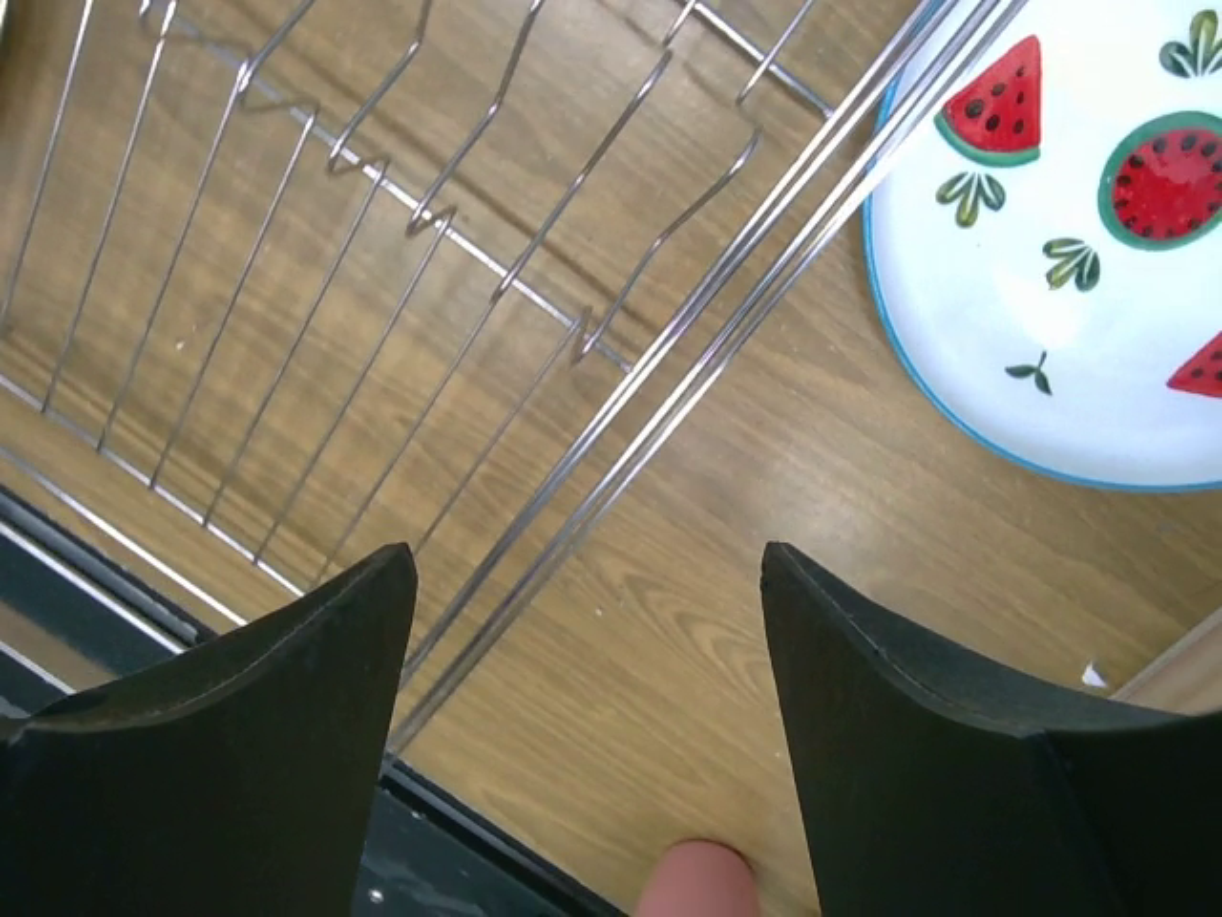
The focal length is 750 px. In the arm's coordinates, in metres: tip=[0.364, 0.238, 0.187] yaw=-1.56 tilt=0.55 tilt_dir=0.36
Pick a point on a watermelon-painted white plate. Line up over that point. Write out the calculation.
Watermelon-painted white plate: at (1045, 237)
Going straight down, the gripper lands at: (685, 369)
Offset right in the image ≈ 0.124 m
Offset up in the image ≈ 0.053 m
Image right, in the arm's axes = (cos(yaw), sin(yaw)) = (cos(-1.56), sin(-1.56)) = (0.011, -1.000)
Image up, in the arm's axes = (-sin(yaw), cos(yaw)) = (1.000, 0.011)
Move = offset right × image right + offset up × image up = 0.124 × (0.011, -1.000) + 0.053 × (1.000, 0.011) = (0.054, -0.123) m
Goal = tip + move = (0.364, 0.238) + (0.054, -0.123) = (0.418, 0.115) m
Distance to move = √(0.054² + (-0.123)²) = 0.134 m
Lined up before the move (within 0.02 m)? 0.134 ≥ 0.02, so no
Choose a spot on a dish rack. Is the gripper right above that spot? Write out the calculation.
Dish rack: at (128, 344)
Going straight down, the gripper lands at: (685, 369)
Offset right in the image ≈ -0.267 m
Offset up in the image ≈ 0.002 m
Image right, in the arm's axes = (cos(yaw), sin(yaw)) = (cos(-1.56), sin(-1.56)) = (0.011, -1.000)
Image up, in the arm's axes = (-sin(yaw), cos(yaw)) = (1.000, 0.011)
Move = offset right × image right + offset up × image up = -0.267 × (0.011, -1.000) + 0.002 × (1.000, 0.011) = (-0.001, 0.267) m
Goal = tip + move = (0.364, 0.238) + (-0.001, 0.267) = (0.363, 0.505) m
Distance to move = √((-0.001)² + 0.267²) = 0.267 m
Lined up (within 0.02 m)? 0.267 ≥ 0.02, so no
